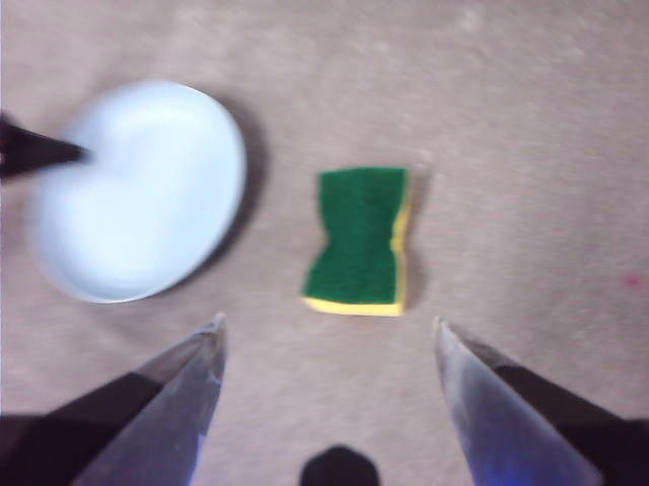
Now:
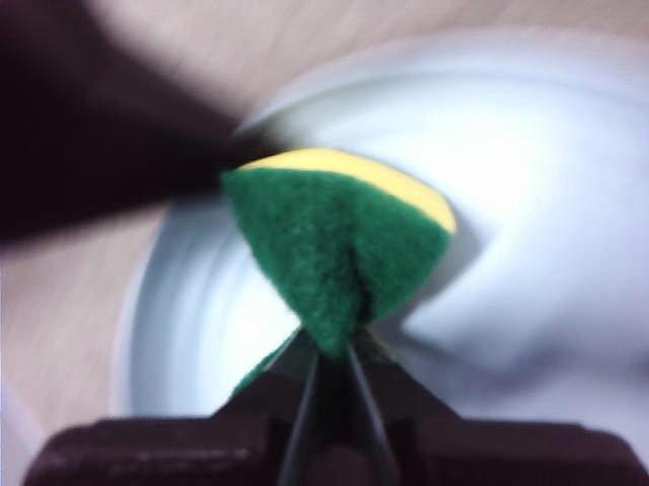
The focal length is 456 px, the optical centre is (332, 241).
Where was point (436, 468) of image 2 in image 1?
on the gripper
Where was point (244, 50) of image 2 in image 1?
[65, 127]
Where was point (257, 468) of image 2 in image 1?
on the gripper
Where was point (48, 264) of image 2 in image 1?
out of view
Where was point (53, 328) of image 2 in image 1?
out of view
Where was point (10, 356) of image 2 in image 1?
out of view
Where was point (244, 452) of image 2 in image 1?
on the gripper
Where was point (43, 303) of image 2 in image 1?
out of view
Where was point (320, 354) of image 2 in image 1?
on the gripper
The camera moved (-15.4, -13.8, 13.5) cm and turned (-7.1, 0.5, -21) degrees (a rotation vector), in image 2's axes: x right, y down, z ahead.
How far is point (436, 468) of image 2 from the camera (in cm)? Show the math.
Same point in image 1: it moves with the camera, so can't triangulate
Depth by eye: about 5.4 cm
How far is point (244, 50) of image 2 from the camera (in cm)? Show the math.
Same point in image 1: (65, 127)
Lens distortion: small
Without the rotation = (65, 127) rotated by (7.1, -0.5, 21) degrees = (118, -31)
Parallax in x = 118 - 244 = -126 px
Pixels from centre = 118 - 332 = -214 px
Depth = (focal length * move right - pixels from centre * move ahead) / parallax = (456 * (-15.4) - (-214) * 13.5) / (-126) = (-7022.4 - (-2889)) / (-126) = -4133.4 / (-126) = 32.8 cm
